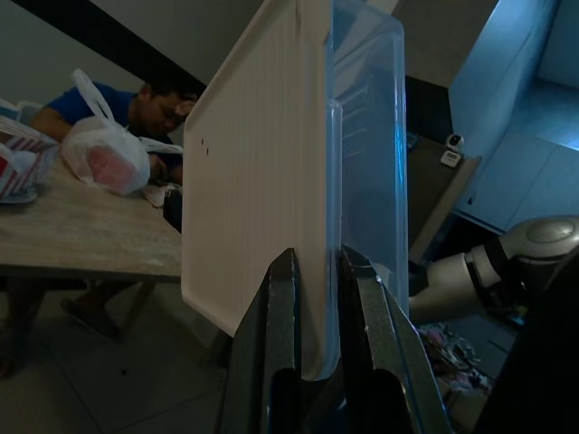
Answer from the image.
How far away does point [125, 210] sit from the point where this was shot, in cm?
85.4 cm.
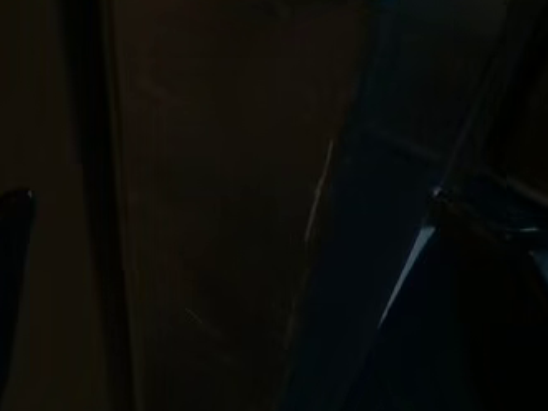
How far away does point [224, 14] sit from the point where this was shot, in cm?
11.6 cm.
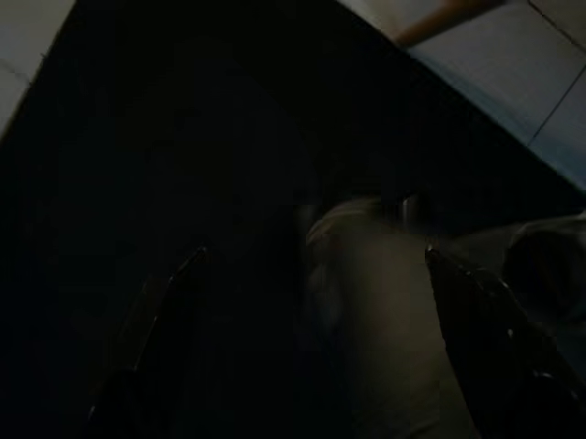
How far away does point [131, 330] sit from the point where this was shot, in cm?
7.5 cm.
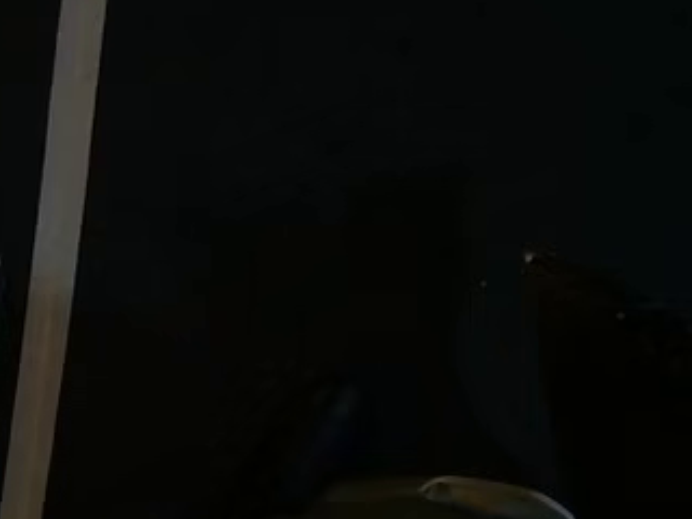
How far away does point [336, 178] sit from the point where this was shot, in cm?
67.9 cm.
